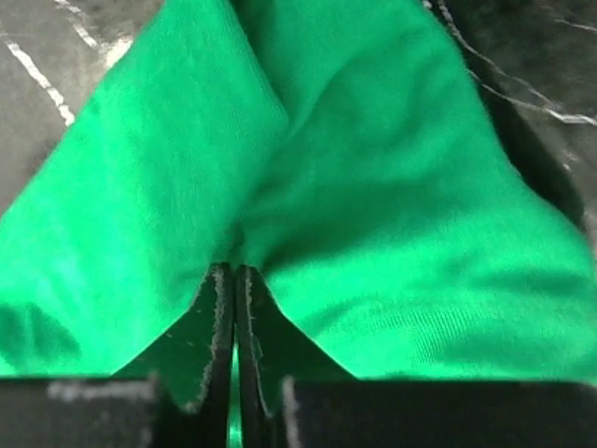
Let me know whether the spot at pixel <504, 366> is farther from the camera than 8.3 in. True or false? False.
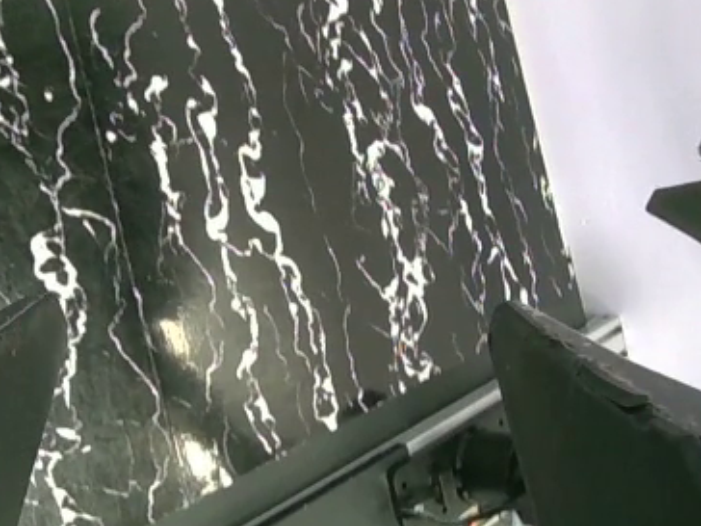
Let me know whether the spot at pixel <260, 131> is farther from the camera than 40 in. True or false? False.
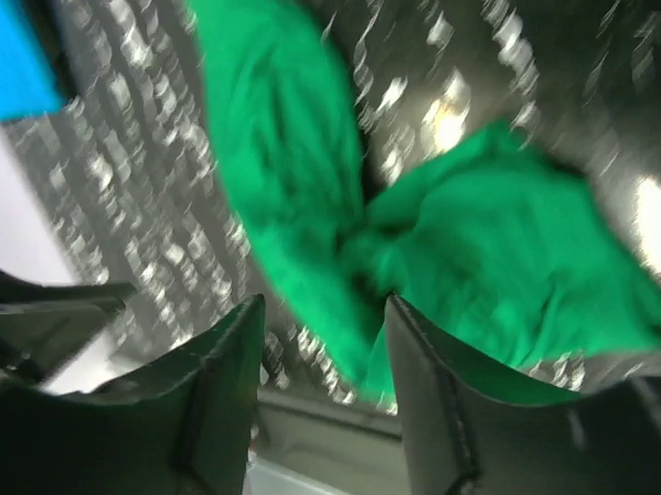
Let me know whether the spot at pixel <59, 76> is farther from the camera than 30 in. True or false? False.
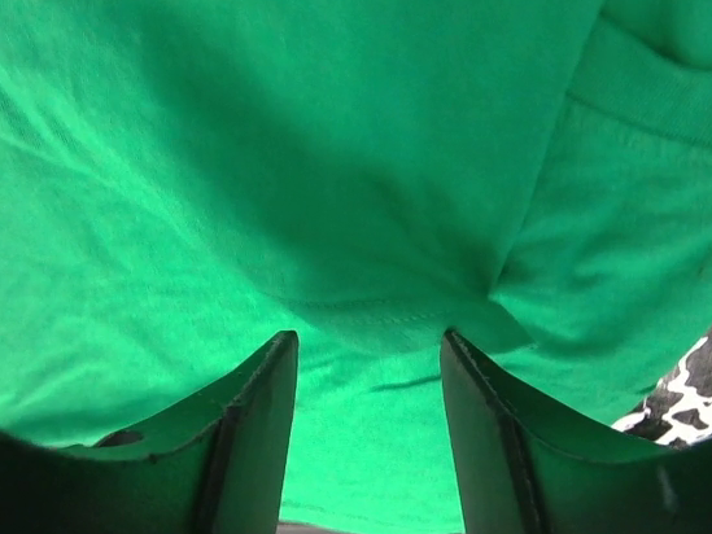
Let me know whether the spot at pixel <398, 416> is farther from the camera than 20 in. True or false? False.
